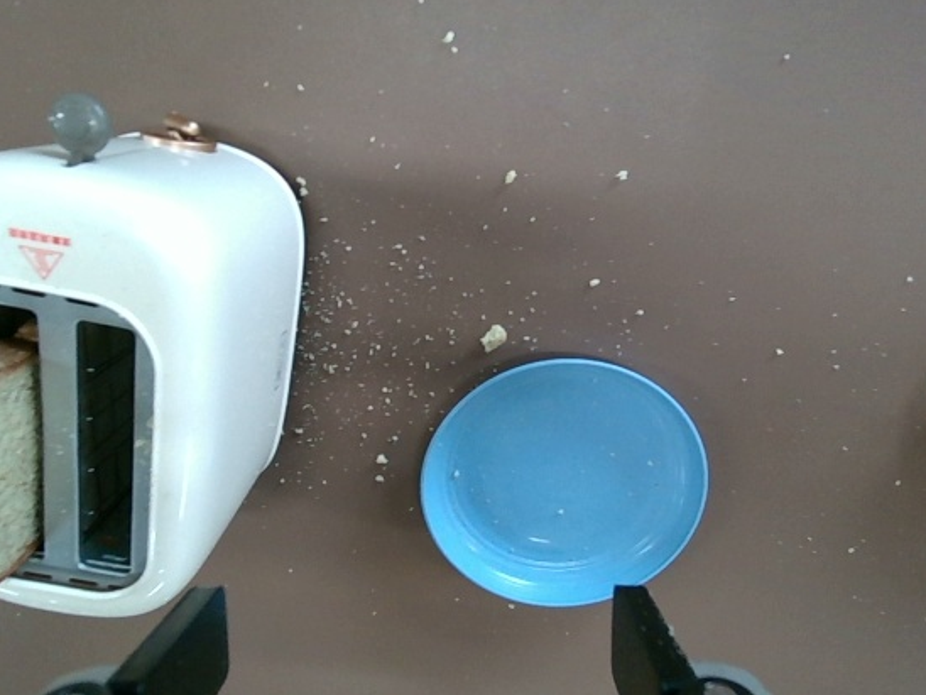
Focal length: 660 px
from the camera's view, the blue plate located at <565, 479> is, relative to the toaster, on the right.
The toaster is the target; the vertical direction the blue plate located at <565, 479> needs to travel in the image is up.
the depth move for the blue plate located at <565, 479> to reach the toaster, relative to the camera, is closer
